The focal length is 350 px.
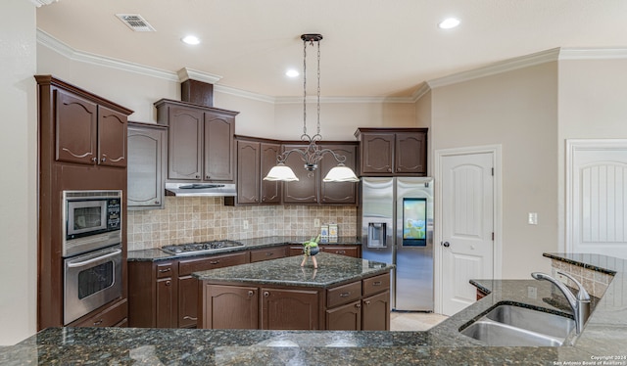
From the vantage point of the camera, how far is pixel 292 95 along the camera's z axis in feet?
17.0

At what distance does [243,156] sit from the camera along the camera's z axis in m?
4.53

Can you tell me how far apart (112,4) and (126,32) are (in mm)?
492

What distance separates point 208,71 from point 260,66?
67 cm

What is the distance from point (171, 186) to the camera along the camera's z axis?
3.80 meters

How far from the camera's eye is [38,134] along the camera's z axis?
230 cm

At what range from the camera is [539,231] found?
355 cm

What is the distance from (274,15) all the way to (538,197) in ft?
10.1

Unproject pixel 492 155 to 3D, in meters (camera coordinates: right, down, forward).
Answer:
(2.00, -0.31, 3.92)

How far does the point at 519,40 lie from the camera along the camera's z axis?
322cm

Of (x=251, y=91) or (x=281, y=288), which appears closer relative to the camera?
(x=281, y=288)

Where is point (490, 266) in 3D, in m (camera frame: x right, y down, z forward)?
(1.98, 0.94, 3.92)

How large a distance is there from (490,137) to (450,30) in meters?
1.46

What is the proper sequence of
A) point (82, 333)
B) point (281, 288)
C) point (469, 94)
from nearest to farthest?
1. point (82, 333)
2. point (281, 288)
3. point (469, 94)

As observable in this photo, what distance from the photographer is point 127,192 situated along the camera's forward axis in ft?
11.4

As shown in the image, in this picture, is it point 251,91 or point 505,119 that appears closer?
point 505,119

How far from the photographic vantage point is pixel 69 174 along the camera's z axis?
2453 mm

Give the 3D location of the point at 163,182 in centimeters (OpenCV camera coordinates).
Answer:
(-161, -1, 376)

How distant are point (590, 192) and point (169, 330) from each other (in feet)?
12.8

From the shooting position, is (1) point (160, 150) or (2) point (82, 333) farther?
(1) point (160, 150)

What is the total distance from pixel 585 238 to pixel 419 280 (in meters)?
1.77

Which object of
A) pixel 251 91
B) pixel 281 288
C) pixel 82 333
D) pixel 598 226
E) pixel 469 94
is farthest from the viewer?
pixel 251 91

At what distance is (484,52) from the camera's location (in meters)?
3.50
